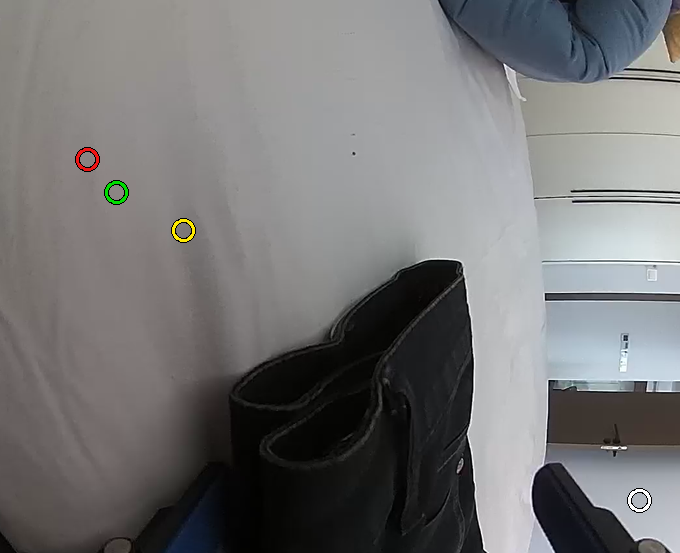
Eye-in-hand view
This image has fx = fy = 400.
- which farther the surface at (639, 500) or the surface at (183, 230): the surface at (639, 500)
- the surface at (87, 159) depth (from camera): 8.1 centimetres
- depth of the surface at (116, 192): 8.8 centimetres
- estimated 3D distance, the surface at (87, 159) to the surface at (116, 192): 1.2 centimetres
